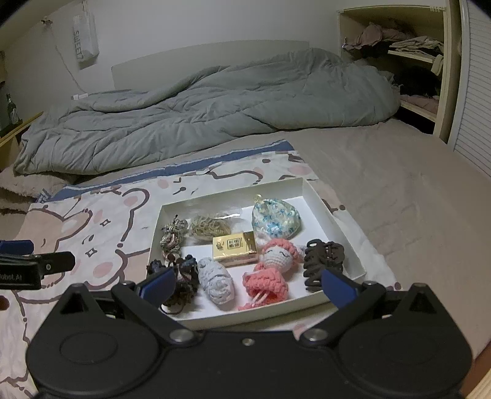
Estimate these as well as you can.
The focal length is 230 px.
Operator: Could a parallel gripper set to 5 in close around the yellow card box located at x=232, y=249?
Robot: yep
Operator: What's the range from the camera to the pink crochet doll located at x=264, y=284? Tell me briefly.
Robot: Looks like 11.8 in.
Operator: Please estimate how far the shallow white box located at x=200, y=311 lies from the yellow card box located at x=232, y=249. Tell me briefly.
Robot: 4.5 in
